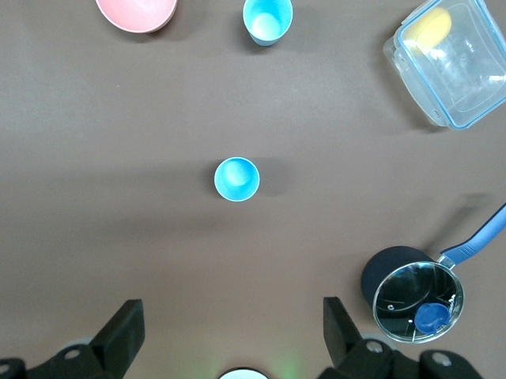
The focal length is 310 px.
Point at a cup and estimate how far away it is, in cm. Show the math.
Location: (267, 17)
Endpoints: (244, 23), (290, 23)
Span in the image = 290 − 244 = 46 px
Real span ≈ 7.8 cm
Depth = focal length × real span / span in the image = 310 × 7.8 / 46 = 52.6 cm
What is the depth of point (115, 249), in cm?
63.8
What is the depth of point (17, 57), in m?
0.55
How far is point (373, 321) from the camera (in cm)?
67.7
